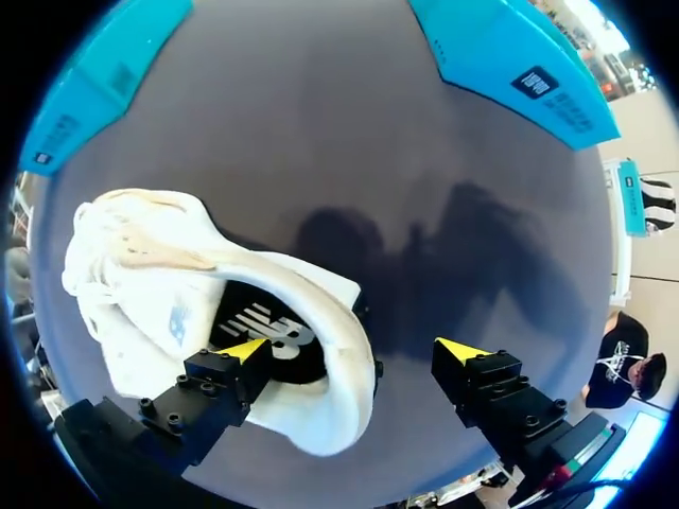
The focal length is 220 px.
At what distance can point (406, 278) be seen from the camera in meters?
0.188

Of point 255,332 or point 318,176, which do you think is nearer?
point 255,332

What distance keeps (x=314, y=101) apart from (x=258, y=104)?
5.3 cm

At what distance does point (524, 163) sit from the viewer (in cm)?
21.0

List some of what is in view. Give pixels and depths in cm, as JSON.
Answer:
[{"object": "dark insole", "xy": [265, 330], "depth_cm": 13.1}]

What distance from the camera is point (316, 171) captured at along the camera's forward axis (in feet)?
0.557

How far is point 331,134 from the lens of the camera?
17.0cm

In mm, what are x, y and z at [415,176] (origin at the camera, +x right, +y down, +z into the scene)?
(54, -75, 184)

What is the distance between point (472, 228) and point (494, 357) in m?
0.154

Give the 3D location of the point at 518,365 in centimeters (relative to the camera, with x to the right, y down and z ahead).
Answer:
(6.6, 4.2, 6.4)

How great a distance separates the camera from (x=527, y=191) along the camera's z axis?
0.211 meters

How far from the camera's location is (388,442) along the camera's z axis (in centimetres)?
19.6

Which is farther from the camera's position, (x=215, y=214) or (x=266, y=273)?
(x=215, y=214)

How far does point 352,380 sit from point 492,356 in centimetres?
6.0

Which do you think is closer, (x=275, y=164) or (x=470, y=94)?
(x=275, y=164)

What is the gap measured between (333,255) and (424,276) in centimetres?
8.2

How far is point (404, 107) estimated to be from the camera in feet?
0.587

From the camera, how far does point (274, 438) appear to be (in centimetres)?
17.4
